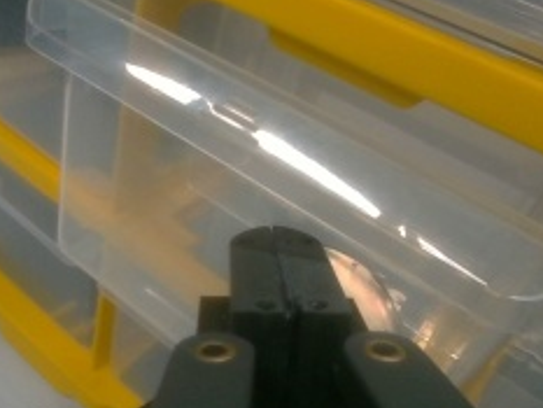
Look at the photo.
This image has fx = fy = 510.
Question: what is distance of the spot at pixel (425, 194) to the camera
Roughly is fine. Write numbers in words.
Answer: Ninety millimetres.

Question: Could you check if the spot at pixel (376, 82) is closer to the camera than 200 millimetres?
Answer: Yep.

Question: What's the depth of the spot at pixel (89, 220) in this frame? Roughly is fine. Write numbers in words.
Answer: One hundred eighty-one millimetres.

Question: Depth to the spot at pixel (378, 180), please. Roughly is fine. Write numbers in words.
Answer: Ninety-three millimetres.

Question: how far away is the spot at pixel (402, 199) from the camera in this shot
Roughly is fine. Write numbers in words.
Answer: Ninety-two millimetres.

Question: Using depth, how far is the spot at pixel (276, 131) from the spot at pixel (402, 199)? Roughly is fine. Write numbers in words.
Answer: Twenty-six millimetres.

